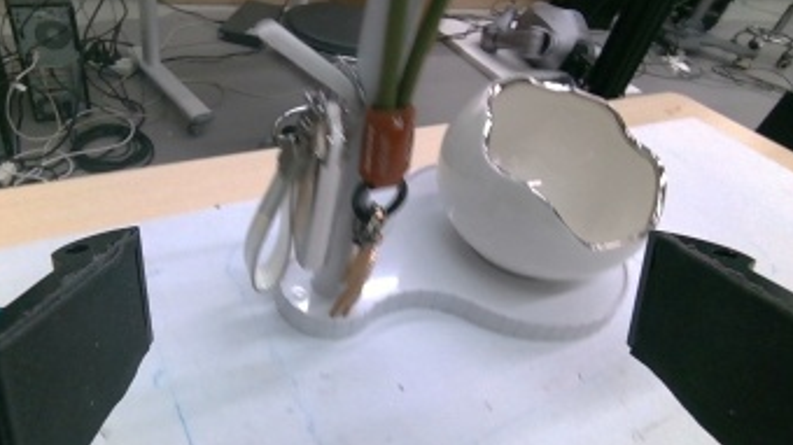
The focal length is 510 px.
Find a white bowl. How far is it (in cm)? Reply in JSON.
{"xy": [549, 178], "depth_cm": 35.6}
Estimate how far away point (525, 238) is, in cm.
27.3
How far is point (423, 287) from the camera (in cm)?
29.9
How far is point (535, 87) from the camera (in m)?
0.30
